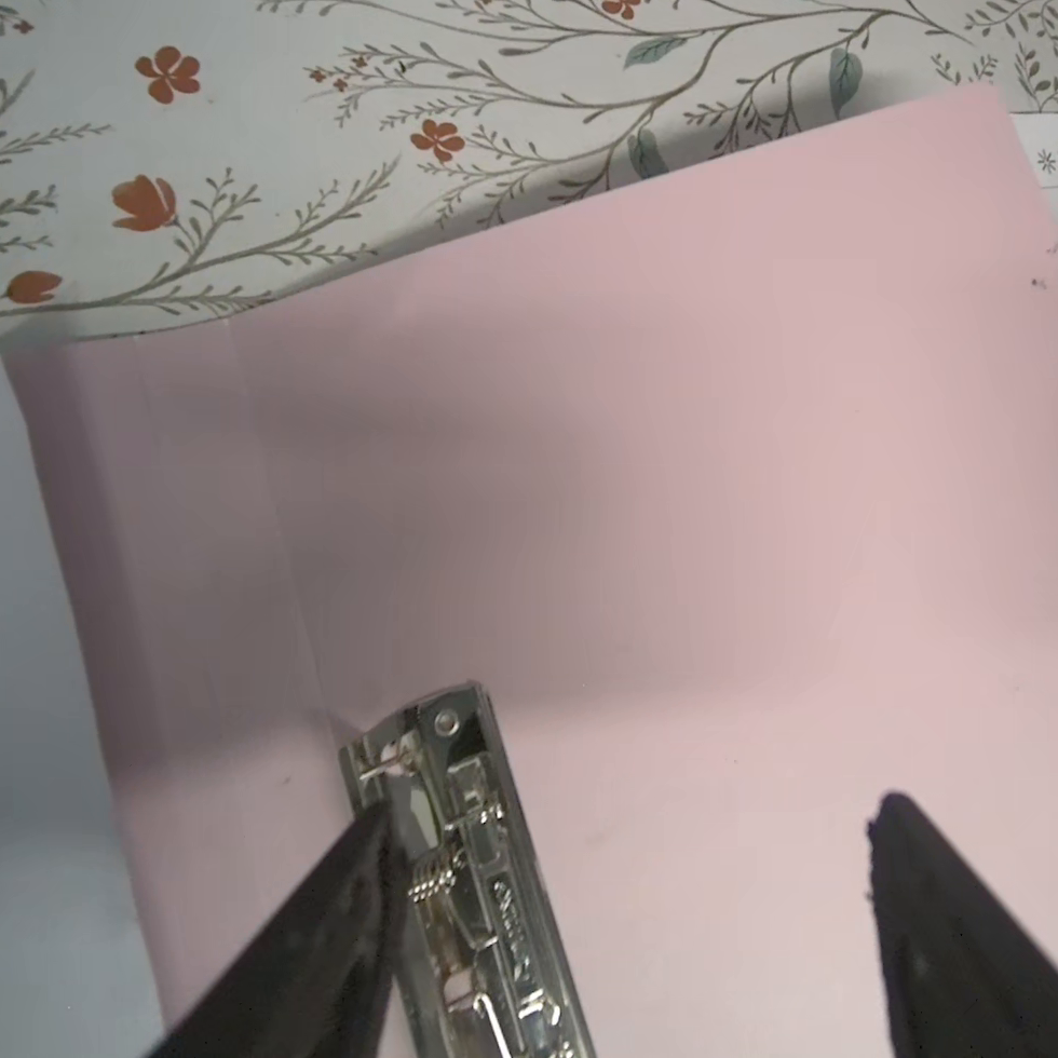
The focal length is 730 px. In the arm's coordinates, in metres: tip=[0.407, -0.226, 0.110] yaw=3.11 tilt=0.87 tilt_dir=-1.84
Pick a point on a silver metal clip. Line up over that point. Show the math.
Silver metal clip: pixel (487, 987)
Spot straight below the gripper: (526, 789)
Gap right in the image ≈ -0.007 m
Gap up in the image ≈ -0.036 m
Image right, in the arm's axes = (cos(yaw), sin(yaw)) = (cos(3.11), sin(3.11)) = (-1.000, 0.032)
Image up, in the arm's axes = (-sin(yaw), cos(yaw)) = (-0.032, -1.000)
Move = gap right × image right + gap up × image up = -0.007 × (-1.000, 0.032) + (-0.036) × (-0.032, -1.000) = (0.008, 0.036) m
Goal = tip + move = (0.407, -0.226) + (0.008, 0.036) = (0.415, -0.190) m
Distance to move = √(0.008² + 0.036²) = 0.037 m
Already lined up (within 0.02 m)? 0.037 ≥ 0.02, so no
